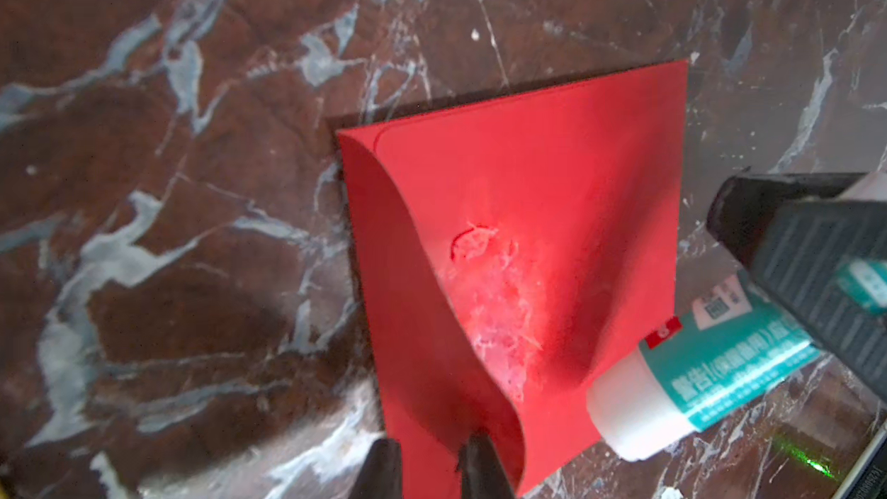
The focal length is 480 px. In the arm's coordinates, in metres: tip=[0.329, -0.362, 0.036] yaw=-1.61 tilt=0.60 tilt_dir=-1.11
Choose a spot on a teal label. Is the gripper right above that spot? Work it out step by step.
Teal label: pixel (705, 378)
Where the gripper would land: (405, 428)
Error right in the image ≈ 0.063 m
Error up in the image ≈ 0.007 m
Image right, in the arm's axes = (cos(yaw), sin(yaw)) = (cos(-1.61), sin(-1.61)) = (-0.039, -0.999)
Image up, in the arm's axes = (-sin(yaw), cos(yaw)) = (0.999, -0.039)
Move = error right × image right + error up × image up = 0.063 × (-0.039, -0.999) + 0.007 × (0.999, -0.039) = (0.005, -0.063) m
Target = tip + move = (0.329, -0.362) + (0.005, -0.063) = (0.334, -0.425) m
Length of the move = √(0.005² + (-0.063)²) = 0.063 m
Lined up (within 0.02 m)? 0.063 ≥ 0.02, so no
